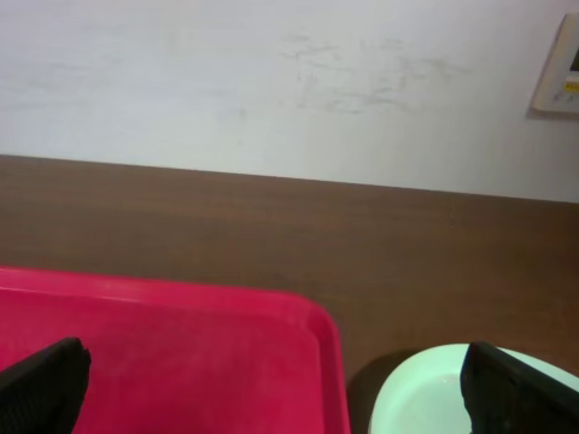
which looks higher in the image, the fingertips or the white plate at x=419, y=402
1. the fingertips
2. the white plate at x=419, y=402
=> 1.
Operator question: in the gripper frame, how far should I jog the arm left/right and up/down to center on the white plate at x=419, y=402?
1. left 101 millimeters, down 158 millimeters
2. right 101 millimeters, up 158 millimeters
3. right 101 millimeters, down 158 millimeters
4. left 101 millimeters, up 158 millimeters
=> 3.
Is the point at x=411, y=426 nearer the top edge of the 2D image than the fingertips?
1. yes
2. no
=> 2.
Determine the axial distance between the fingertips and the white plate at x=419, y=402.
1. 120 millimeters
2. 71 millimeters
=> 1.
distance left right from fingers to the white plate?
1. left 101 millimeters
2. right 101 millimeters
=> 2.
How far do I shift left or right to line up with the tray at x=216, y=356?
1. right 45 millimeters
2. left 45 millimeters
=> 2.
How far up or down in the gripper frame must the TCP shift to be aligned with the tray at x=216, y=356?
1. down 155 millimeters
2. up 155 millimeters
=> 1.
